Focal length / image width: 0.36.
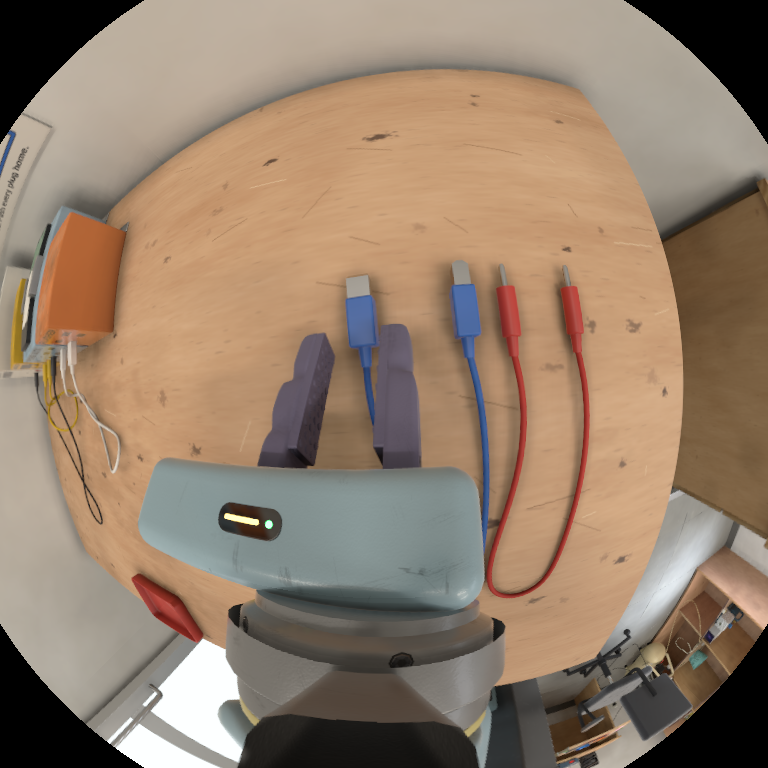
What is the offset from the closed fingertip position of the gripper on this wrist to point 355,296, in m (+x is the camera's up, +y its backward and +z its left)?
(0.025, -0.016, 0.014)

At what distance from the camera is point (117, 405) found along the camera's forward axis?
185mm

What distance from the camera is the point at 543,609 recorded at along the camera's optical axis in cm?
13.7

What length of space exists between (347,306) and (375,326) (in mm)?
17

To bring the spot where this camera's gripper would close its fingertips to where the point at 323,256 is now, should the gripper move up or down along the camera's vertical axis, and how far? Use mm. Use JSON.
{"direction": "up", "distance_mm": 55}

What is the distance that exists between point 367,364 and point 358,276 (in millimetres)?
46

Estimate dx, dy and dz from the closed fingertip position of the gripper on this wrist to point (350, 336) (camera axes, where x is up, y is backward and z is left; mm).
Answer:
(4, -16, 16)

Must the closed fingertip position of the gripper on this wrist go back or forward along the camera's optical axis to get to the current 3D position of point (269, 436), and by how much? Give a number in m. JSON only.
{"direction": "back", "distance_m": 0.033}

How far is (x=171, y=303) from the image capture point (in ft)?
0.540

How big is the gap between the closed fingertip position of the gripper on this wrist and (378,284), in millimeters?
42

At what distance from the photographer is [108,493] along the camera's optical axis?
0.670 feet

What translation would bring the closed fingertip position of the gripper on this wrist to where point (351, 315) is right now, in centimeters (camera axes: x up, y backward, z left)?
(1.5, -1.5, 1.5)

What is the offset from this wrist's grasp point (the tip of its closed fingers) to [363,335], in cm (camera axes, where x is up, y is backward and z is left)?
(0.4, -1.5, 0.9)

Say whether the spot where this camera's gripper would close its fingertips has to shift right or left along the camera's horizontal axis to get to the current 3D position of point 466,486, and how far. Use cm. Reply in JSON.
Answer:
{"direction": "right", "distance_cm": 1.8}

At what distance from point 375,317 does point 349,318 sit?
1.3cm

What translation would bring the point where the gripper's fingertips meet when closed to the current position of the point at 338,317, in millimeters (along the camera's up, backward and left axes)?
(17, -28, 24)

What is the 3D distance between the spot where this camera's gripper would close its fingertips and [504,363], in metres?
0.067

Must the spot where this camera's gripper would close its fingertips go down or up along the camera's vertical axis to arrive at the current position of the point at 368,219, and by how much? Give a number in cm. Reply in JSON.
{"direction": "up", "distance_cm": 7.7}

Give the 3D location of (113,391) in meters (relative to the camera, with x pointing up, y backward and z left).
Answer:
(-0.008, -0.185, 0.283)

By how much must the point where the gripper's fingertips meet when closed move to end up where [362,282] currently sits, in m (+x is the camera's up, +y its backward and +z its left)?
(0.032, -0.015, 0.010)
